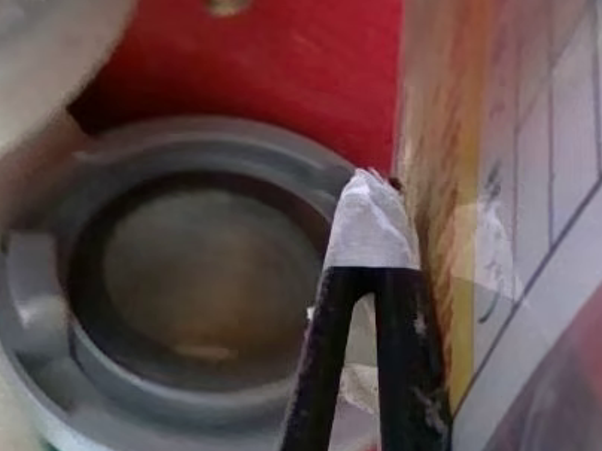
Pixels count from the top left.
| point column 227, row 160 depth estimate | 26.6 cm |
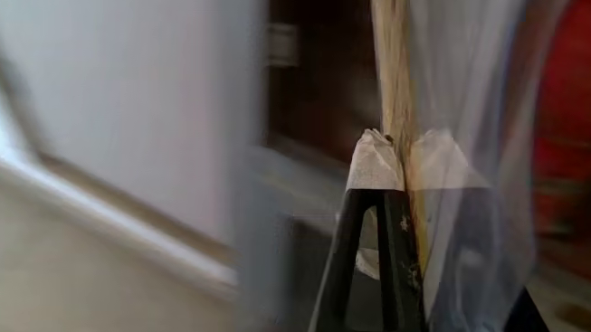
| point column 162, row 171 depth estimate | 116.1 cm |
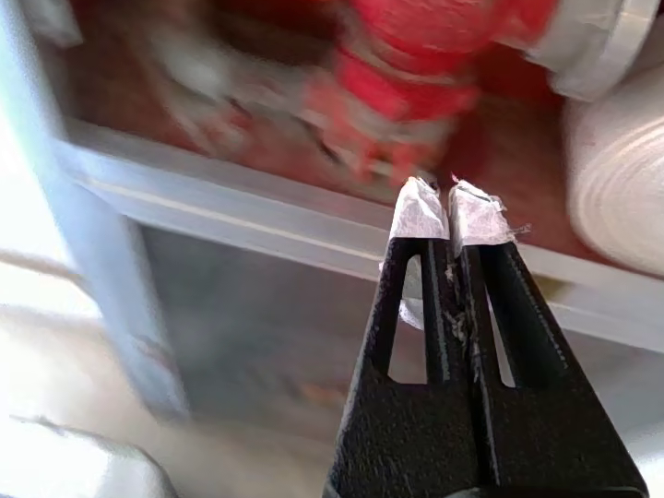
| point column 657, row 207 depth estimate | 37.3 cm |
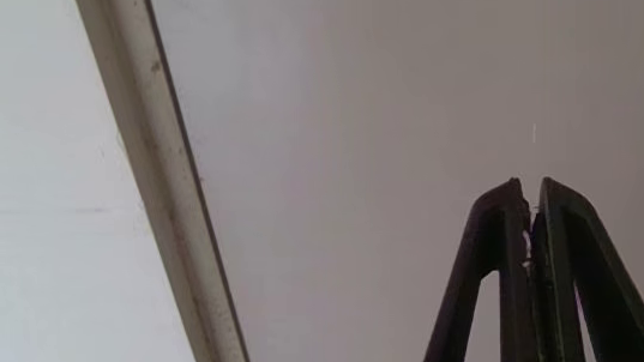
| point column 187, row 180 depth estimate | 65.3 cm |
